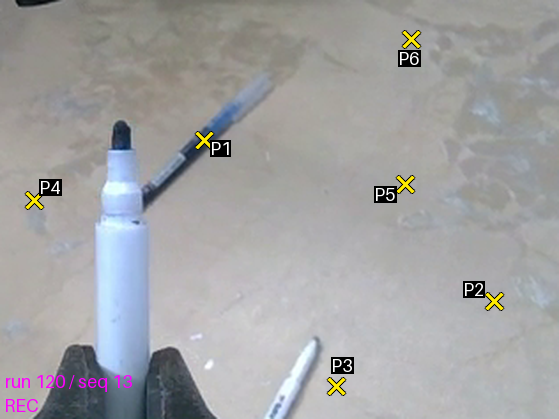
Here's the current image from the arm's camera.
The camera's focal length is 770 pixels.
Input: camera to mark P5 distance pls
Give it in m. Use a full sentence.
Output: Measured from the camera, mark P5 is 0.498 metres away.
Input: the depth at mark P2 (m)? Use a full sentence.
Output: Mark P2 has a depth from the camera of 0.438 metres.
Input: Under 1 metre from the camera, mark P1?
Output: yes
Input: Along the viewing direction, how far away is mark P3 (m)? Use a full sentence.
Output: The z-distance from the camera to mark P3 is 0.428 metres.
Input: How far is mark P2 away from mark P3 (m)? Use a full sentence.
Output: Measured in 3D, the distance from mark P2 to mark P3 is 0.096 metres.
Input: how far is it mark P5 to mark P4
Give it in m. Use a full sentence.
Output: The Euclidean distance from mark P5 to mark P4 measures 0.273 metres.
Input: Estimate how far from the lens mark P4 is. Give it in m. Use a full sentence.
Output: Looking through the camera, mark P4 is about 0.571 metres away.
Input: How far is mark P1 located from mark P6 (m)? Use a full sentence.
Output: Mark P6 lies at a distance from mark P1 of about 0.159 metres.
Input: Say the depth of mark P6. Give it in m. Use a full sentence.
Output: The scene depth at mark P6 is 0.569 metres.
